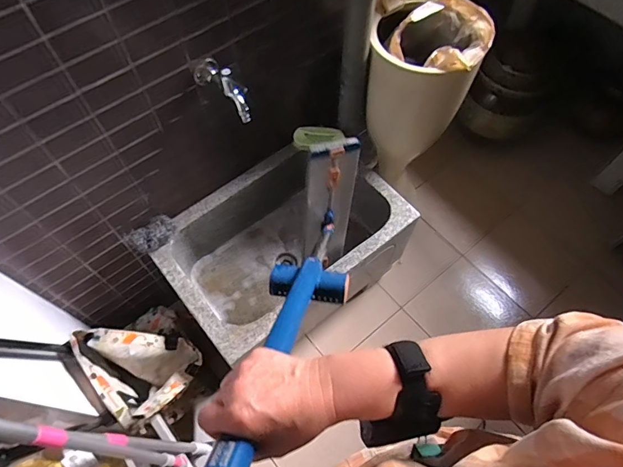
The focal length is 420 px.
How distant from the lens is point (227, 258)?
1.230 meters

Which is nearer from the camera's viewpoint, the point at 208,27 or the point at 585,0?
the point at 208,27

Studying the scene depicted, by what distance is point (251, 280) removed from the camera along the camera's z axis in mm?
1186

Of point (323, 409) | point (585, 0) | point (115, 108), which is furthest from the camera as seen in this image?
point (585, 0)

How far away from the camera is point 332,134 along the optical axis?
1117mm

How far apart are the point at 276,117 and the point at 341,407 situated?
86.9 cm

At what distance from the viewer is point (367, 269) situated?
1.393 meters

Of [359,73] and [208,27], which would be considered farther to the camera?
[359,73]

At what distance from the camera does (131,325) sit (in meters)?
1.172

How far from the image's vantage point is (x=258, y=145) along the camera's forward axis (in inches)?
42.22

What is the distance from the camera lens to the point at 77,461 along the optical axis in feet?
2.176

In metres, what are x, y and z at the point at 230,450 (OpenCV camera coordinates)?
(-0.062, 0.167, 0.312)

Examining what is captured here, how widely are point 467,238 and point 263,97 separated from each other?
0.897m

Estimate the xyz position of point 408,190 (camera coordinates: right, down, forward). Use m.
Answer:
(0.348, -0.151, 1.515)

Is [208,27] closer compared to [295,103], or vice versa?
[208,27]

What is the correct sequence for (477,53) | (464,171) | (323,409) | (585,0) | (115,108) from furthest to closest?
(464,171)
(585,0)
(477,53)
(115,108)
(323,409)

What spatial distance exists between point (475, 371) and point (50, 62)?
2.300 ft

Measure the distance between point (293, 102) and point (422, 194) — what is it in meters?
0.662

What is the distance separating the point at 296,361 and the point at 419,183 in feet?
4.153

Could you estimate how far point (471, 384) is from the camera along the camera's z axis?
1.066 ft

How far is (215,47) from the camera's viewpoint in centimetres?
80.2

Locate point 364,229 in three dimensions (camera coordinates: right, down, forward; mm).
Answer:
(162, -9, 1269)

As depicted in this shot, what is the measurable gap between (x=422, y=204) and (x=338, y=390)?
1.266 metres
